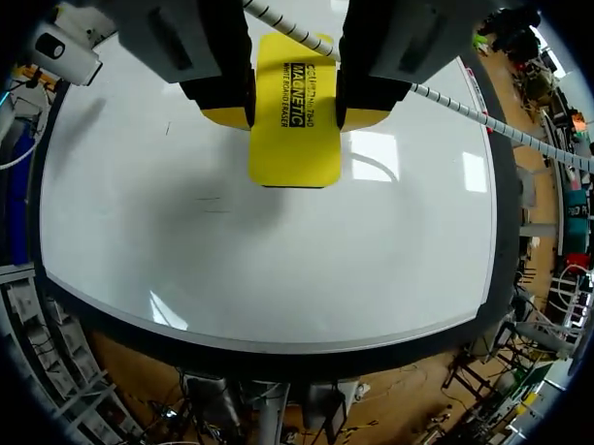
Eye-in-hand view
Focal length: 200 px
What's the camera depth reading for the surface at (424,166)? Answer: The distance between the lens and the surface at (424,166) is 7.6 inches.
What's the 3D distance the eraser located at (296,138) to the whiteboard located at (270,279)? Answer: The actual distance between the eraser located at (296,138) and the whiteboard located at (270,279) is close to 5.4 inches.
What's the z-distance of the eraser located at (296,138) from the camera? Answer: The eraser located at (296,138) lies at roughly 3.7 inches from the camera.
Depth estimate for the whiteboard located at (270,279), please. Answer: From where the picture was taken, the whiteboard located at (270,279) is about 7.4 inches away.
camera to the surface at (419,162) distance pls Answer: The distance between the lens and the surface at (419,162) is 7.6 inches.
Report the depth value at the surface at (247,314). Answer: The distance between the camera and the surface at (247,314) comes out to 7.4 inches.
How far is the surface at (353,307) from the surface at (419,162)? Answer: A string stretched from the surface at (353,307) to the surface at (419,162) would measure 6.8 inches.
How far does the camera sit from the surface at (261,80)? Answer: The surface at (261,80) sits 3.4 inches from the camera.
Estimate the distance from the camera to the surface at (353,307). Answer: The surface at (353,307) appears at a camera distance of 7.6 inches.
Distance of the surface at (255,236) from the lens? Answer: The depth at the surface at (255,236) is 7.4 inches.
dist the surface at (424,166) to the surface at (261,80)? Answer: The Euclidean distance from the surface at (424,166) to the surface at (261,80) measures 7.6 inches.
